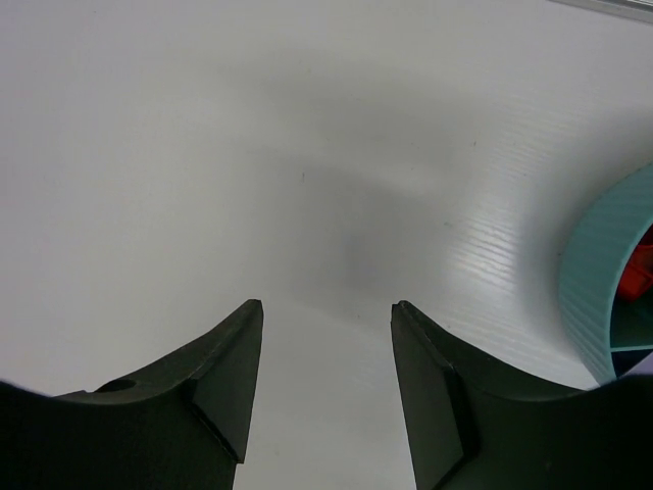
- the spot at pixel [59, 248] depth value: 334 millimetres
- distance from the spot at pixel [421, 216] to the table at pixel [347, 245]: 53 millimetres
- camera depth of the spot at pixel [324, 413]: 296 millimetres
